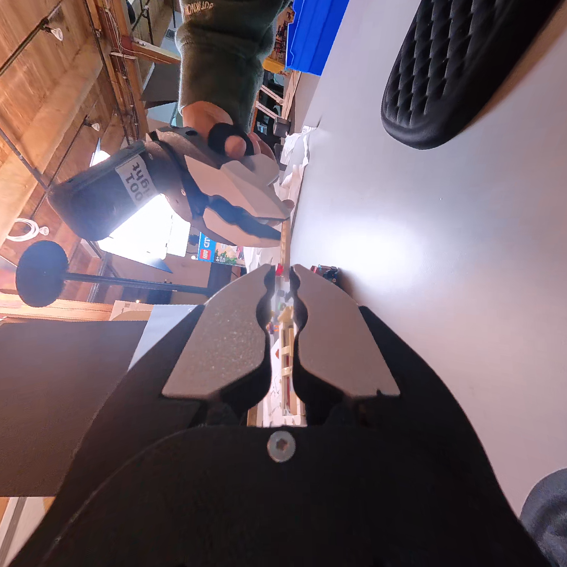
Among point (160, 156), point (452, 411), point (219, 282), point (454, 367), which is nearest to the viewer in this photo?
point (452, 411)

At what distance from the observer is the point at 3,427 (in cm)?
41.5

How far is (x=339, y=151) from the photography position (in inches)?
14.52

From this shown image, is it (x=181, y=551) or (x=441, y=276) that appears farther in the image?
(x=441, y=276)

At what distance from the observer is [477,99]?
0.16 meters

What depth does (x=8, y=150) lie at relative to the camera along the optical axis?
2.83 meters

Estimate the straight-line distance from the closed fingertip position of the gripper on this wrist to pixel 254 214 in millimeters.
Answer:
49

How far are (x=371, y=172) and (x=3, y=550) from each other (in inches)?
215.07

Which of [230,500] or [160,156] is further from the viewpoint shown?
[160,156]

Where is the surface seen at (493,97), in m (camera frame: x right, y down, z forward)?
(0.136, -0.121, 0.154)

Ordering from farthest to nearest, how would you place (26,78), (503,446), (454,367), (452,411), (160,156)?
(26,78)
(160,156)
(454,367)
(503,446)
(452,411)

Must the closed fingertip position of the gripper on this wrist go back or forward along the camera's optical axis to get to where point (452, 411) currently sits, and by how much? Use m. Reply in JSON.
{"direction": "back", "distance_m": 0.084}

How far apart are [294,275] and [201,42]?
24.3 cm

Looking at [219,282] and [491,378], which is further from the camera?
[219,282]

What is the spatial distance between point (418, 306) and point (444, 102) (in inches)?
5.78

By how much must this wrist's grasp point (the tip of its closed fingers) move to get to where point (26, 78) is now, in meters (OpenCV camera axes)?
(-3.163, -2.518, 2.783)

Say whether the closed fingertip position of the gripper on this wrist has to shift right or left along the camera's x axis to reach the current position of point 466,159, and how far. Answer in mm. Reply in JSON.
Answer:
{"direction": "right", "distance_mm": 128}

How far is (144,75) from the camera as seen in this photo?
4.65 metres

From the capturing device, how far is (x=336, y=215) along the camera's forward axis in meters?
0.35

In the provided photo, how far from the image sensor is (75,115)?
134.97 inches

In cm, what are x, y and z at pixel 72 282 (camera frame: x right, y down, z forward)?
(-349.0, -1.7, 392.9)

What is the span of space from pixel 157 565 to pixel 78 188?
22.0 cm

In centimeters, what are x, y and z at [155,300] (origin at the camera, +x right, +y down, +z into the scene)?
(-195.4, 26.4, 363.2)

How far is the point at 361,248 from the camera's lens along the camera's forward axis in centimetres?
27.6

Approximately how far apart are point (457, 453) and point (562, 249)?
0.406ft

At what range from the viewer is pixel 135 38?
3.93m

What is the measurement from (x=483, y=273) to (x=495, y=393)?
0.07 meters
